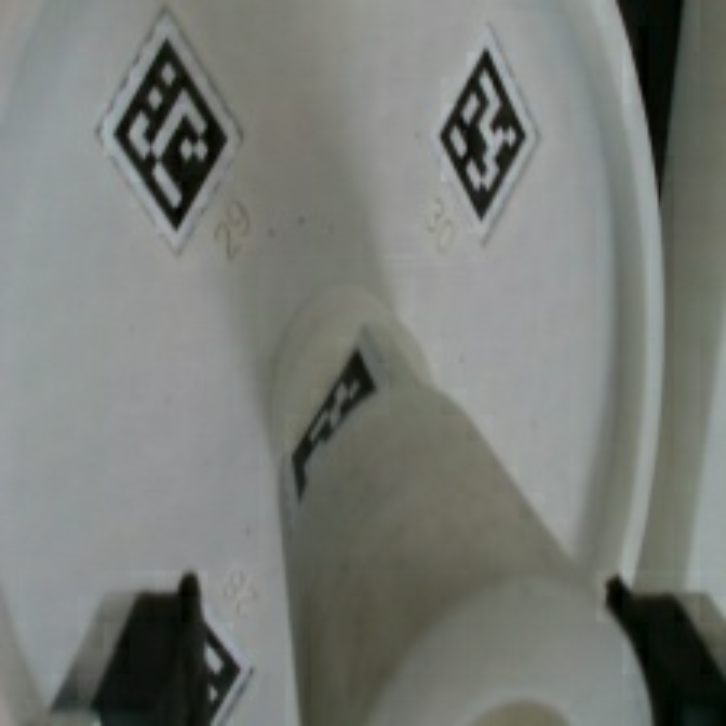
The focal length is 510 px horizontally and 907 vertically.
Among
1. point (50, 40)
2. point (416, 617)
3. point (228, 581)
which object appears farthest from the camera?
point (228, 581)

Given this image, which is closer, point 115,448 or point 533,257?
point 115,448

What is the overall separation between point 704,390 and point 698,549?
0.094ft

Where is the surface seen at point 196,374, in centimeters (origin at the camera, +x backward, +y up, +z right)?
(-14.1, -0.3, -4.7)

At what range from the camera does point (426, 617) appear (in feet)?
0.228

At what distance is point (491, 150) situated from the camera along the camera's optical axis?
0.154 metres

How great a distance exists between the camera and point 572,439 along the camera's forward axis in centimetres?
17.1

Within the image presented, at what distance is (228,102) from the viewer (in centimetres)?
13.5

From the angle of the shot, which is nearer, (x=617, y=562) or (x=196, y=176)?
(x=196, y=176)

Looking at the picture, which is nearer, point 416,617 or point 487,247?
point 416,617

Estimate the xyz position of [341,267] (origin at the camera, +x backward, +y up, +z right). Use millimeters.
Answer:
(-147, 15, -8)

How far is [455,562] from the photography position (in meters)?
0.072

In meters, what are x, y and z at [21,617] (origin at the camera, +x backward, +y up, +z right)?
(-0.135, -0.039, -0.091)

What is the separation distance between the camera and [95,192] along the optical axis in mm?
130

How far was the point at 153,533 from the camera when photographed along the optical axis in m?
0.143

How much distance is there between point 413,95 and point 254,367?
0.206ft

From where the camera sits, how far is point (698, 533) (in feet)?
0.535

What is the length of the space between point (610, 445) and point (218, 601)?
12.8 cm

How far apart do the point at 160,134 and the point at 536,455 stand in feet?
0.412

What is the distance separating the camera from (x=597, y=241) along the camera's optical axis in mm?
163

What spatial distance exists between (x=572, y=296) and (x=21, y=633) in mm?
168

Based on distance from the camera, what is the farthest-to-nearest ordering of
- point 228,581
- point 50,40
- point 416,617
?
1. point 228,581
2. point 50,40
3. point 416,617

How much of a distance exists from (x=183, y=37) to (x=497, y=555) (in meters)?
0.107
